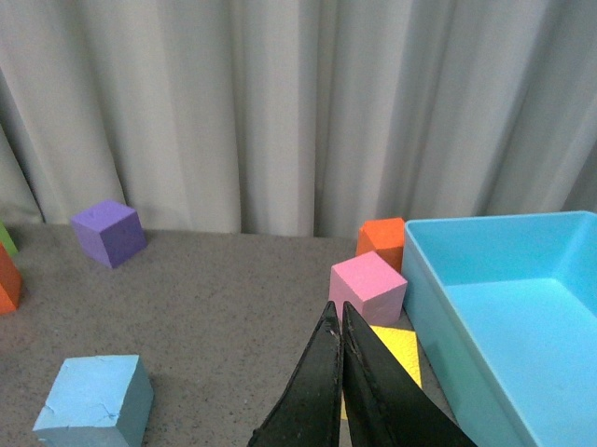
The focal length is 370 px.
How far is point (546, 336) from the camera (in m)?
0.41
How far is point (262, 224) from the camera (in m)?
0.59
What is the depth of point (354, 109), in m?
0.49
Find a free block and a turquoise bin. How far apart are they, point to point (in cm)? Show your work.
Free block: pixel (98, 404), depth ≈ 27.4 cm
Turquoise bin: pixel (500, 300), depth ≈ 45.4 cm
Difference across the image ≈ 40.0 cm
Depth difference = 45.4 - 27.4 = 18.0 cm
Total distance = √(difference across the image² + depth difference²) = √(40.0² + 18.0²) = 43.9 cm
